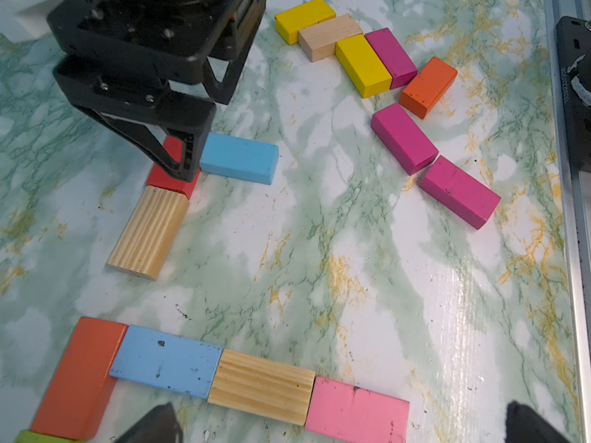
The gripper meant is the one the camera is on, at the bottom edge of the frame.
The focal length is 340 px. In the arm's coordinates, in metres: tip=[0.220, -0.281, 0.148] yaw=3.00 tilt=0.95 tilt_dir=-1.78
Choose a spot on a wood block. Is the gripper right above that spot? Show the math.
Wood block: pixel (265, 387)
Spot straight below the gripper: (317, 420)
Gap right in the picture ≈ -0.032 m
Gap up in the picture ≈ 0.017 m
Picture right, in the arm's axes = (cos(yaw), sin(yaw)) = (cos(3.00), sin(3.00)) = (-0.990, 0.141)
Picture up, in the arm's axes = (-sin(yaw), cos(yaw)) = (-0.141, -0.990)
Move = gap right * picture right + gap up * picture up = -0.032 * (-0.990, 0.141) + 0.017 * (-0.141, -0.990) = (0.029, -0.021) m
New position = tip + move = (0.220, -0.281) + (0.029, -0.021) = (0.249, -0.302) m
Length of the move = sqrt(0.029^2 + (-0.021)^2) = 0.036 m
Lined up (within 0.02 m)? 0.036 >= 0.02, so no
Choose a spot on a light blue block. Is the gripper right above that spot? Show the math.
Light blue block: pixel (169, 362)
Spot straight below the gripper: (317, 420)
Gap right in the picture ≈ -0.089 m
Gap up in the picture ≈ 0.030 m
Picture right, in the arm's axes = (cos(yaw), sin(yaw)) = (cos(3.00), sin(3.00)) = (-0.990, 0.141)
Picture up, in the arm's axes = (-sin(yaw), cos(yaw)) = (-0.141, -0.990)
Move = gap right * picture right + gap up * picture up = -0.089 * (-0.990, 0.141) + 0.030 * (-0.141, -0.990) = (0.084, -0.042) m
New position = tip + move = (0.220, -0.281) + (0.084, -0.042) = (0.304, -0.323) m
Length of the move = sqrt(0.084^2 + (-0.042)^2) = 0.094 m
Lined up (within 0.02 m)? 0.094 >= 0.02, so no
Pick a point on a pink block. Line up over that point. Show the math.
Pink block: pixel (354, 415)
Spot straight below the gripper: (317, 420)
Gap right in the picture ≈ 0.022 m
Gap up in the picture ≈ 0.002 m
Picture right, in the arm's axes = (cos(yaw), sin(yaw)) = (cos(3.00), sin(3.00)) = (-0.990, 0.141)
Picture up, in the arm's axes = (-sin(yaw), cos(yaw)) = (-0.141, -0.990)
Move = gap right * picture right + gap up * picture up = 0.022 * (-0.990, 0.141) + 0.002 * (-0.141, -0.990) = (-0.022, 0.001) m
New position = tip + move = (0.220, -0.281) + (-0.022, 0.001) = (0.198, -0.280) m
Length of the move = sqrt((-0.022)^2 + 0.001^2) = 0.022 m
Lined up before the move (within 0.02 m)? 0.022 >= 0.02, so no
